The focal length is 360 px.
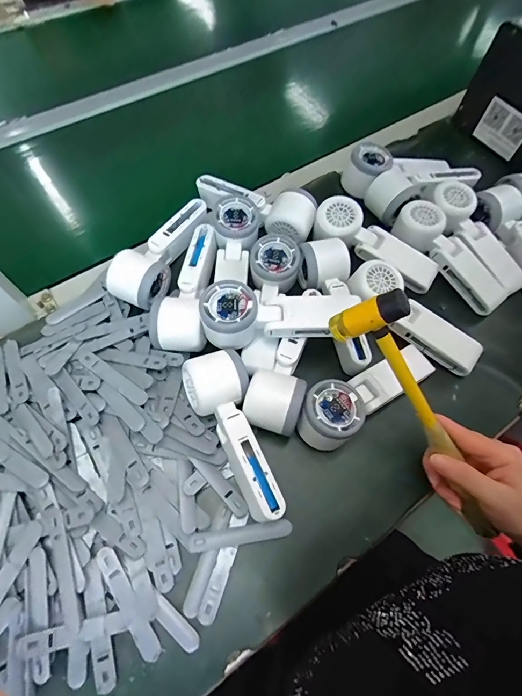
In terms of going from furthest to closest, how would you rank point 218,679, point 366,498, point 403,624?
point 366,498, point 218,679, point 403,624

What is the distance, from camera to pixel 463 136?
0.609m

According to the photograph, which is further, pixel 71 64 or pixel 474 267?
pixel 71 64

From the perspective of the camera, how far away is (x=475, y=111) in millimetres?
584

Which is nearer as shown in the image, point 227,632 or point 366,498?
point 227,632

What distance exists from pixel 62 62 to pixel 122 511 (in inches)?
48.34

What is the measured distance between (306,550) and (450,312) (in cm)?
33.3

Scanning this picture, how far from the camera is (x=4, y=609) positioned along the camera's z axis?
292 millimetres

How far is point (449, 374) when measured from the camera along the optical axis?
0.419 m

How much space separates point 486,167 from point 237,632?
714mm

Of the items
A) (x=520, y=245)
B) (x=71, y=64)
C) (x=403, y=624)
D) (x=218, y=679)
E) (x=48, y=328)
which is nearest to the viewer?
(x=403, y=624)

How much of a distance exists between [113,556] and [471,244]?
52.6 centimetres

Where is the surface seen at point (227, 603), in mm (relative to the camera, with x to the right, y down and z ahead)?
(-29, 222, 316)

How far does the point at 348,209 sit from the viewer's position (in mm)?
456

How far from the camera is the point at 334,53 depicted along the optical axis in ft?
2.695

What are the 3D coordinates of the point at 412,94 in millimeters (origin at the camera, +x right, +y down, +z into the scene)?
(288, -480, 691)

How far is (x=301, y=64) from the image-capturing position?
958 millimetres

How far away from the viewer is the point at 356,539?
0.342 metres

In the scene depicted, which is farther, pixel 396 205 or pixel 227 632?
pixel 396 205

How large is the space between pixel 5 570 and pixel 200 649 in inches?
6.85

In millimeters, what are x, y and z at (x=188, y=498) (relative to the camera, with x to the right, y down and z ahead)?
(-69, 142, 345)

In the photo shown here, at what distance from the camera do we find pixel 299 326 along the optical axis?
0.372 meters

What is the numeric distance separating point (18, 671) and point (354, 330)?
14.81 inches
